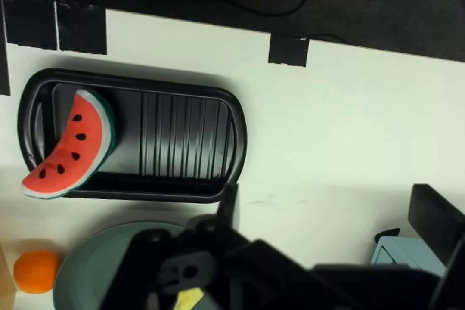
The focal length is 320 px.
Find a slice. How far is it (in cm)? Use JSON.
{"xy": [76, 148], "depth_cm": 34.5}
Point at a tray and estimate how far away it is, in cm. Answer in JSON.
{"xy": [182, 134], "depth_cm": 40.5}
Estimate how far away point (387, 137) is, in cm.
45.7
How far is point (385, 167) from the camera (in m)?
0.47
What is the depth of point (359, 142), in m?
0.45
